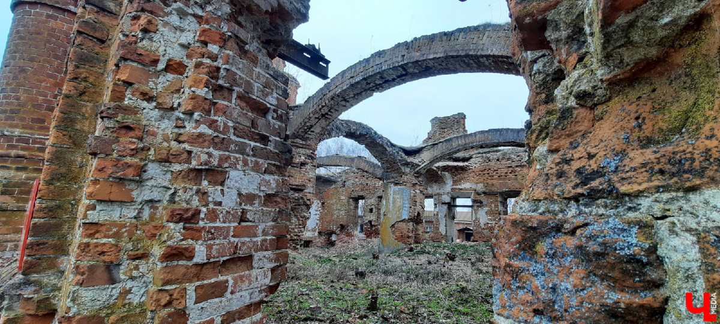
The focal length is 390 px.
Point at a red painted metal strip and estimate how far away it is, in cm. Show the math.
Location: (27, 223)
Endpoints: (18, 270), (37, 179)
Size in pixels = sqrt((37 - 18)^2 + (270 - 179)^2) = 93 px
Actual size ≈ 55.0 cm
Distance from the camera = focal length * actual size / size in pixels = 390 * 55.0 / 93 = 230.6 cm
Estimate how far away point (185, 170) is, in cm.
233.4
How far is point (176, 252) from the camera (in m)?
2.27
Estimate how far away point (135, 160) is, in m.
2.28
